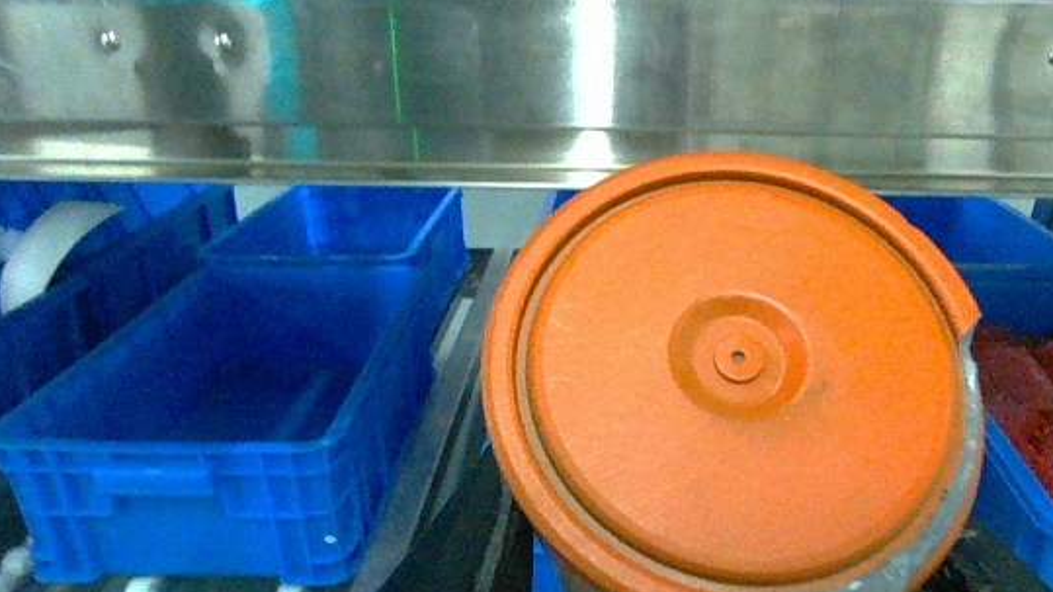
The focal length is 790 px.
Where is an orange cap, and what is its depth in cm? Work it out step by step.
Pixel: (725, 383)
Opposite edges: (497, 304), (953, 475)
Span in the image = √((953 - 497)² + (475 - 304)²) = 487 px
True span ≈ 4.1 cm
Depth = focal length · true span / span in the image = 790 · 4.1 / 487 = 6.7 cm
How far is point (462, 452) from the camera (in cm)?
93.7
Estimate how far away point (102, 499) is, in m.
0.70
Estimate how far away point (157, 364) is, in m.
0.94
